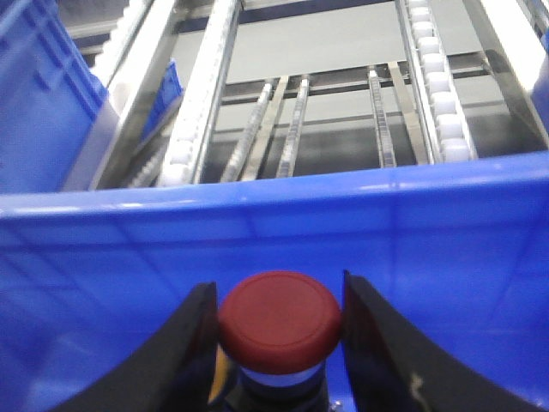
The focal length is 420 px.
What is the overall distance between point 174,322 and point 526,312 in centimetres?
21.9

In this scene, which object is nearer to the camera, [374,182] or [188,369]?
[188,369]

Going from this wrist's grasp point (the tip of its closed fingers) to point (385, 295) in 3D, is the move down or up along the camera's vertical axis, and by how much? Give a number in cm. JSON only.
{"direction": "down", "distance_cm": 2.2}

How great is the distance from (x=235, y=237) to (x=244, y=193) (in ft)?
0.079

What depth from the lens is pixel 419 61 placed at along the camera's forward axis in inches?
21.45

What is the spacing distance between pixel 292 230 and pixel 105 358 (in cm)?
20.8

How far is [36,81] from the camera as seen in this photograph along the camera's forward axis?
1.392 feet

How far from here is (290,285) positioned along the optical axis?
0.405 ft

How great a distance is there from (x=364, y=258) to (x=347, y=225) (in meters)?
0.028

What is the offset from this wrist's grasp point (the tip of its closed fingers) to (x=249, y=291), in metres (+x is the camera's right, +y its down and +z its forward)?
(-0.009, -0.004, 0.005)

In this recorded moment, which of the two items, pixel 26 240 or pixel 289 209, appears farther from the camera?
pixel 26 240

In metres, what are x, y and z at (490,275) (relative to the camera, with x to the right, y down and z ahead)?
(0.105, 0.039, 0.209)

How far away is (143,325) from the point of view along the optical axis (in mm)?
298

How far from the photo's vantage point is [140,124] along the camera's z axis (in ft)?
1.791

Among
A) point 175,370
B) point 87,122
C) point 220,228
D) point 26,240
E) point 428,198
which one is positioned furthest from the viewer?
point 87,122

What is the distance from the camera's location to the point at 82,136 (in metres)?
0.502

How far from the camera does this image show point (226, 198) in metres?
0.187

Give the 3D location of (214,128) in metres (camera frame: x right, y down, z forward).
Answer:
(-0.081, -0.088, 0.538)

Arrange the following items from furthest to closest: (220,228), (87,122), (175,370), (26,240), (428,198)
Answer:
(87,122), (26,240), (220,228), (428,198), (175,370)

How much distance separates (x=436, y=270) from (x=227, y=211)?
0.107 metres

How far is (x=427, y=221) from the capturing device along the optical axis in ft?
0.587

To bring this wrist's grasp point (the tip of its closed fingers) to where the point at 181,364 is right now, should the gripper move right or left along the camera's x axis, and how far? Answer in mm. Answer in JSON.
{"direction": "left", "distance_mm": 18}

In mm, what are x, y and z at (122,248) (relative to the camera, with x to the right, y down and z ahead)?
(-79, 26, 215)

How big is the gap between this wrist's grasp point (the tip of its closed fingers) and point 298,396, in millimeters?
22

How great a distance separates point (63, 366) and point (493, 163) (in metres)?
0.318

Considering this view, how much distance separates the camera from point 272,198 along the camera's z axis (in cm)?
18.2

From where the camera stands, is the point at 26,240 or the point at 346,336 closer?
the point at 346,336
